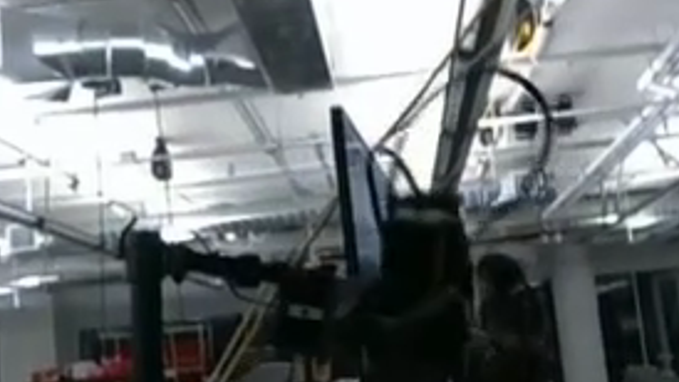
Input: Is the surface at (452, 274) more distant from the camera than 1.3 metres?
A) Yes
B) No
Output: B)
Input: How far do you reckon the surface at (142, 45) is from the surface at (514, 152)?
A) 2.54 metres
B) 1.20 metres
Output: A)
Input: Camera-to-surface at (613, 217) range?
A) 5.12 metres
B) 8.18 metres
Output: A)
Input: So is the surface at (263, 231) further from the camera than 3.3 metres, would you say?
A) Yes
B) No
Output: A)
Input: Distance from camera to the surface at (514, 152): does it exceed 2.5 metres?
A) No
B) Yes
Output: B)
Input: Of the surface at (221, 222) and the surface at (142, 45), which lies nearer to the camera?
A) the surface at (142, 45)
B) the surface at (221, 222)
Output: A)
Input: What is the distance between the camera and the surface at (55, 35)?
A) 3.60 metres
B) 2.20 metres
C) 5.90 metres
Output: A)
